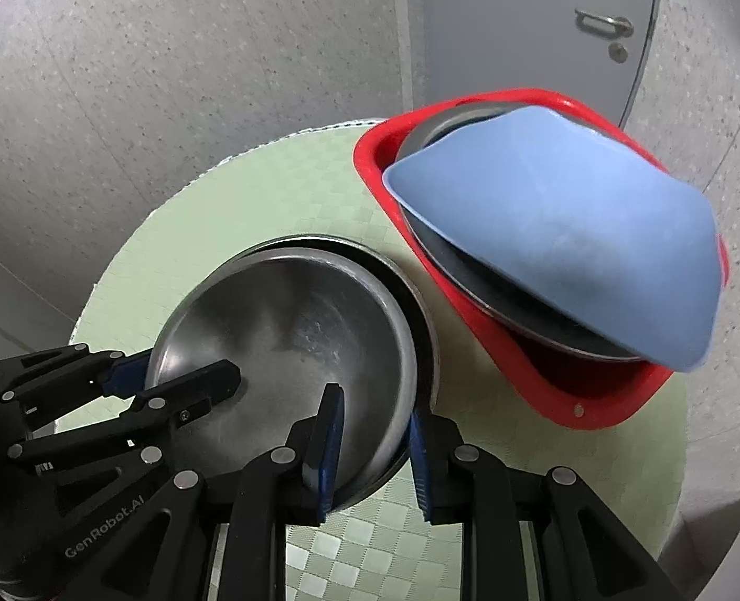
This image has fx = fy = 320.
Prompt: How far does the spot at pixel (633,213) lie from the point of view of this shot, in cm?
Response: 14.6 centimetres.

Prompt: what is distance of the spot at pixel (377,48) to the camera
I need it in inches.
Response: 36.3 inches.

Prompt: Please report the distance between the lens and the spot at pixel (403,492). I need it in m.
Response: 0.150 metres.

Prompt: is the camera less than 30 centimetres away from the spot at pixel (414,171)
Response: Yes.

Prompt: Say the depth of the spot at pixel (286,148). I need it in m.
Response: 0.306 metres.

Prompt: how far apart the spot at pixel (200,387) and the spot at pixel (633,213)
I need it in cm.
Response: 25.8 centimetres.

